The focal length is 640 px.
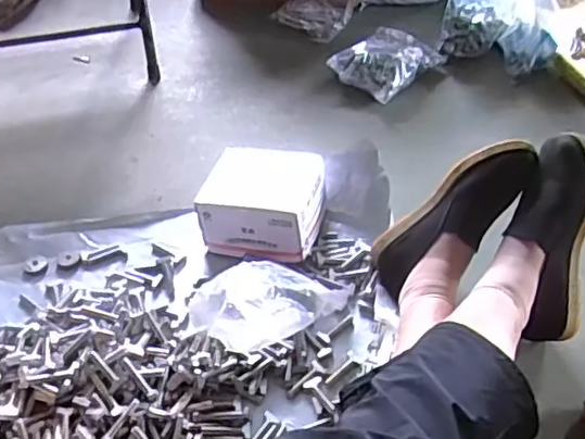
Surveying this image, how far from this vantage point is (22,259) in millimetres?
903

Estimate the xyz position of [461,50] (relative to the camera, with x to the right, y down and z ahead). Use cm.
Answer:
(32.9, -32.8, 124.7)

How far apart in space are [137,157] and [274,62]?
1.246 ft

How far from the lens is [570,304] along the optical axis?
29.53 inches

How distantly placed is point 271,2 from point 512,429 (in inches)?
43.83

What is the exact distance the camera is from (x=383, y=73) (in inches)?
45.47

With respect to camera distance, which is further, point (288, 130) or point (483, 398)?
point (288, 130)

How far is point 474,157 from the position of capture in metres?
0.779

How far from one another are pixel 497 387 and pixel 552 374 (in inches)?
8.93

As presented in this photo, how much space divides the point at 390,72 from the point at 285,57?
25.3cm

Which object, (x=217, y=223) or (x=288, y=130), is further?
(x=288, y=130)

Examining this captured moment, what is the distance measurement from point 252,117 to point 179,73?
20.8 centimetres

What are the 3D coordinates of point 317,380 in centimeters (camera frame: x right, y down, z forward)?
(2.9, 18.9, 75.4)

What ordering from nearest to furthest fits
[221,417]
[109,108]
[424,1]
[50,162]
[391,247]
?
1. [221,417]
2. [391,247]
3. [50,162]
4. [109,108]
5. [424,1]

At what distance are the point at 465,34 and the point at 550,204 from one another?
0.593 meters

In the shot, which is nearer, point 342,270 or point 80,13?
point 342,270

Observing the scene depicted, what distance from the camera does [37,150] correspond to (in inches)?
42.73

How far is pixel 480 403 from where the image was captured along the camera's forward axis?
542mm

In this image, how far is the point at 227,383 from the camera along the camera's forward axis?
0.734 meters

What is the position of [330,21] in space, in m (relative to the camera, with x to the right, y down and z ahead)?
(0.081, -0.420, 1.363)

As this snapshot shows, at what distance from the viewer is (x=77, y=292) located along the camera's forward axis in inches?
33.86

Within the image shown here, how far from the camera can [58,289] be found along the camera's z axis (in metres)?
0.865

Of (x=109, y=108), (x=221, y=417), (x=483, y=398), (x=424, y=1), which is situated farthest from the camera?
(x=424, y=1)
